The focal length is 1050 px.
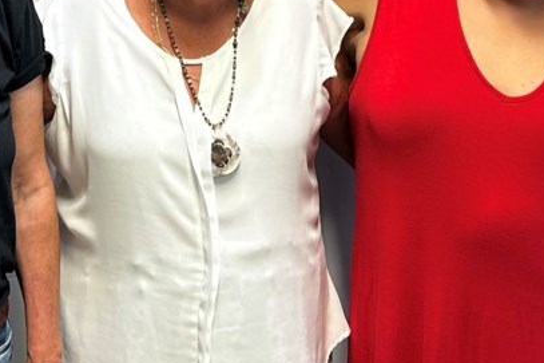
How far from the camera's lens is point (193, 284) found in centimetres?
144

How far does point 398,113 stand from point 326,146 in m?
0.29

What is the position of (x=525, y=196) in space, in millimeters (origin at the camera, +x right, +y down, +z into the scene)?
(350, 19, 1491)

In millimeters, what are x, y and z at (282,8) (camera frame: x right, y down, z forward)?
(15, -250, 1512)

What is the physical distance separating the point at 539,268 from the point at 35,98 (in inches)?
29.1

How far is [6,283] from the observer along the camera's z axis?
54.0 inches

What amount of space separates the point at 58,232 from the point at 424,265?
0.52 meters

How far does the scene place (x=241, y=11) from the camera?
4.94 ft

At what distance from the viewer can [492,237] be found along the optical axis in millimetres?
1501

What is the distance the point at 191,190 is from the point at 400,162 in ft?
1.01

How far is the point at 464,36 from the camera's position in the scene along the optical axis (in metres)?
1.52

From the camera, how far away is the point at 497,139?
149 centimetres

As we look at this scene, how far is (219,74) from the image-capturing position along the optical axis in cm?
146

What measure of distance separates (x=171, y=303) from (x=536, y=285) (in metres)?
0.51

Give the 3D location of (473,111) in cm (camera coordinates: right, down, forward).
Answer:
(28, -10, 149)

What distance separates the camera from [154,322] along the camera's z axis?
1446 mm

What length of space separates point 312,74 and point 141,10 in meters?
0.26

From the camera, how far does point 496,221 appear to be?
1.49 m
